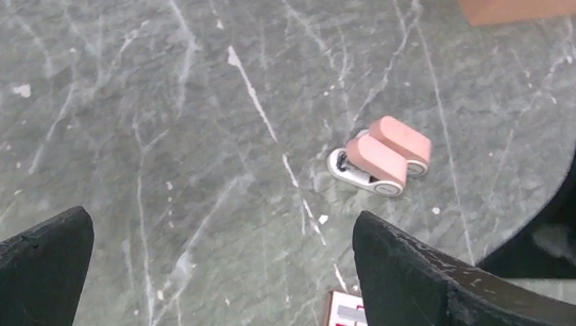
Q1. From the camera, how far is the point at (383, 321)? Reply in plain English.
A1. It's about 0.120 m away.

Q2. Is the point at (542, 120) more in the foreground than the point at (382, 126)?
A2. no

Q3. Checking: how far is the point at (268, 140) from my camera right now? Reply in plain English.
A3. The camera is 0.395 m from the point at (268, 140).

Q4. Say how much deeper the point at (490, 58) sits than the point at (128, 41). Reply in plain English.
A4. The gap is 0.149 m.

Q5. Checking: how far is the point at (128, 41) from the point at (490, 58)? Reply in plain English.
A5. It's about 0.390 m.

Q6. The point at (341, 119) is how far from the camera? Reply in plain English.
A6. It's about 0.431 m away.

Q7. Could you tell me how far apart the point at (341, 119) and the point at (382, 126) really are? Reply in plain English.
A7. Straight line: 0.052 m.

